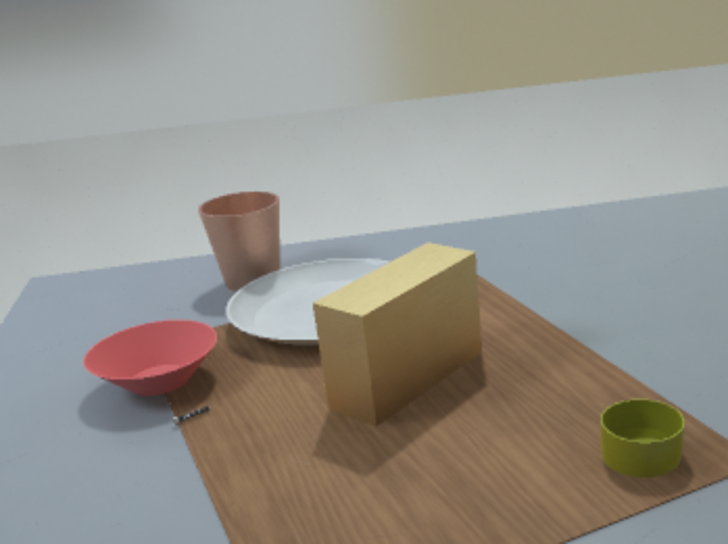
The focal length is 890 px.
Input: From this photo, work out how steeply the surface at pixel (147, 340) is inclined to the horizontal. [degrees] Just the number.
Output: 47
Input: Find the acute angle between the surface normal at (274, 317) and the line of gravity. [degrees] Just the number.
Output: 0
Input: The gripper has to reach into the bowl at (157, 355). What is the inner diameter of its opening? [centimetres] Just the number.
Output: 10.3
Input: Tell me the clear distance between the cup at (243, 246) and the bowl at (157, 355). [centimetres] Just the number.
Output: 13.0
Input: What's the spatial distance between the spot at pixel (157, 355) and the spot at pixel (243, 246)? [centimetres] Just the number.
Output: 16.3
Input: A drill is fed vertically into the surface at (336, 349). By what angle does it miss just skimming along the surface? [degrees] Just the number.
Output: 0
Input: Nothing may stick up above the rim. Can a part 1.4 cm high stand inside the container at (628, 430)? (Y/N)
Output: Y
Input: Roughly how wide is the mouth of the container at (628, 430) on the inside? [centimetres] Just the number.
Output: 5.1
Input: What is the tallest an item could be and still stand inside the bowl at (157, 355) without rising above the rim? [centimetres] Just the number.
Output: 2.9
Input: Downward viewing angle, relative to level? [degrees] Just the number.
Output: 21
